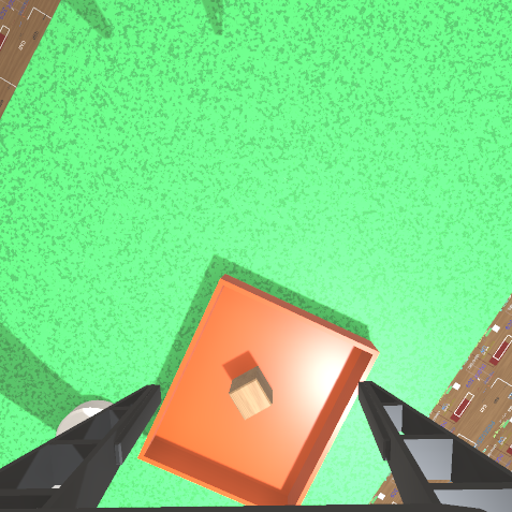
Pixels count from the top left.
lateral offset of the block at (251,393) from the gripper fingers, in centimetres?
For the block at (251,393): 2.5 cm to the left.
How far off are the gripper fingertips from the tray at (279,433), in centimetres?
About 34.0 cm from the tray at (279,433).
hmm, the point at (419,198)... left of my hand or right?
right
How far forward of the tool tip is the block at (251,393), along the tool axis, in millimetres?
Something like 231 mm.
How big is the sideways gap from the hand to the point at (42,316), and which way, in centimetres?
28.8 cm to the left.
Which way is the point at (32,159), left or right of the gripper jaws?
Left, no doubt.
